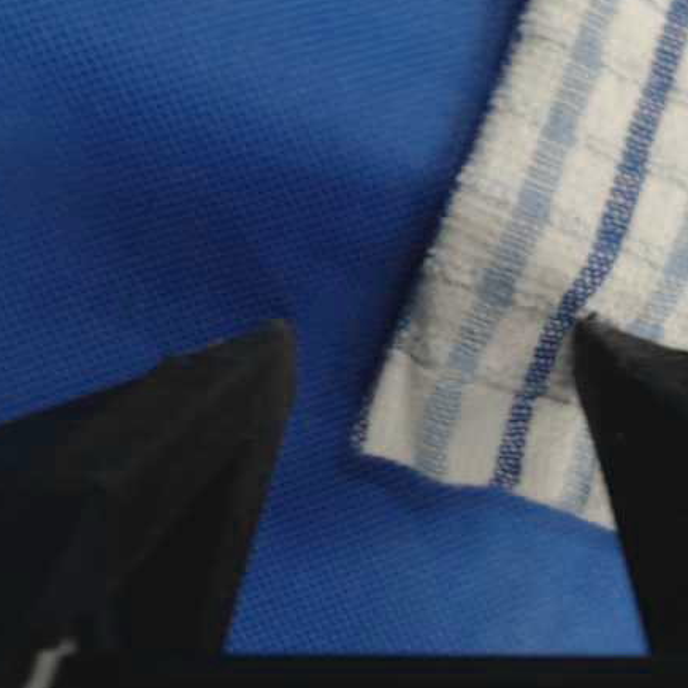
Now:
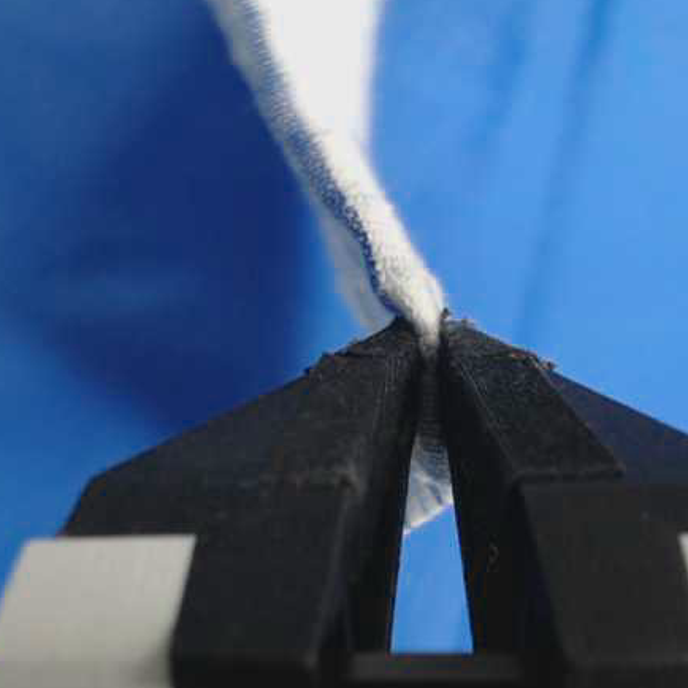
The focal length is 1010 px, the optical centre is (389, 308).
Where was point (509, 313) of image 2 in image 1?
out of view
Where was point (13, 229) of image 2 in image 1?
out of view
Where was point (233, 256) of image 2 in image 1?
out of view
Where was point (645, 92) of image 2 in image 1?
out of view
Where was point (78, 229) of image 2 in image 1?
out of view
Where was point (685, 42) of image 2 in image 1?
out of view
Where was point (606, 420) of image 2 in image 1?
on the gripper
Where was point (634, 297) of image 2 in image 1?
out of view
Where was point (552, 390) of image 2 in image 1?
on the gripper
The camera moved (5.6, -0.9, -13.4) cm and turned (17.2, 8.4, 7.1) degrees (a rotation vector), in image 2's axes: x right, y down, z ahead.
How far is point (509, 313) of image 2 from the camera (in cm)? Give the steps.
In image 1: out of view, so can't triangulate
Depth ≈ 33.9 cm
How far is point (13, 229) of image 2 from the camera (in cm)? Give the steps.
In image 1: out of view, so can't triangulate
Depth ≈ 29.1 cm
